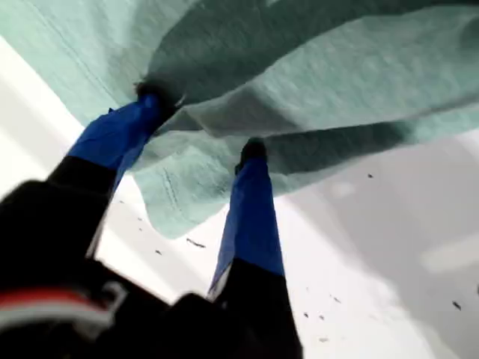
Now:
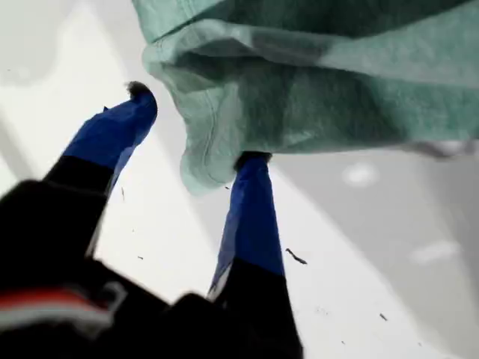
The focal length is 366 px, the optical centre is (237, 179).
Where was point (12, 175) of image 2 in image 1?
out of view
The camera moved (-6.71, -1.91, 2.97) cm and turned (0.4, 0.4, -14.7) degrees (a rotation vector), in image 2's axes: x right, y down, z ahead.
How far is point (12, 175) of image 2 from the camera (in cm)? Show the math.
In image 1: out of view, so can't triangulate
Estimated depth ~ 27.3 cm
